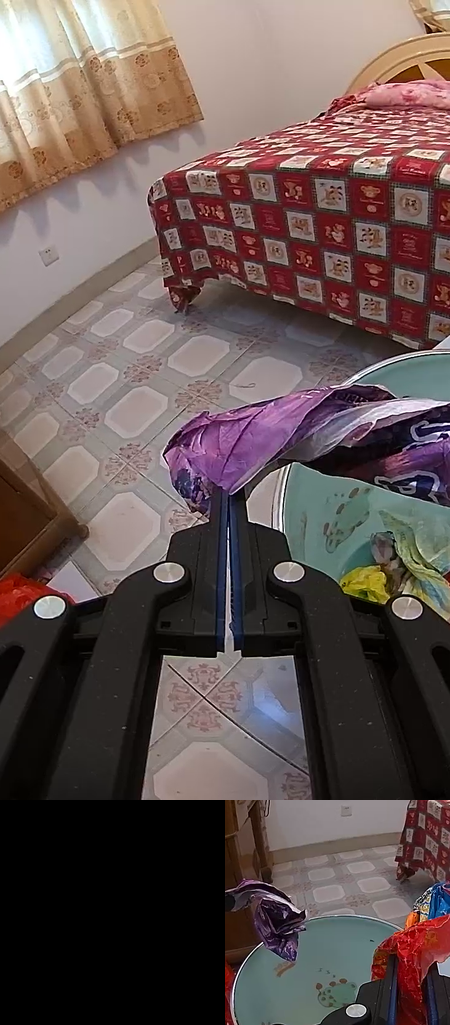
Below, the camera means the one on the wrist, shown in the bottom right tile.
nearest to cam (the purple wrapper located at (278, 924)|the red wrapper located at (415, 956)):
The red wrapper.
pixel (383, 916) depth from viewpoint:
135 cm.
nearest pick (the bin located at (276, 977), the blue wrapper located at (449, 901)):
The blue wrapper.
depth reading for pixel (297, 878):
185 cm.
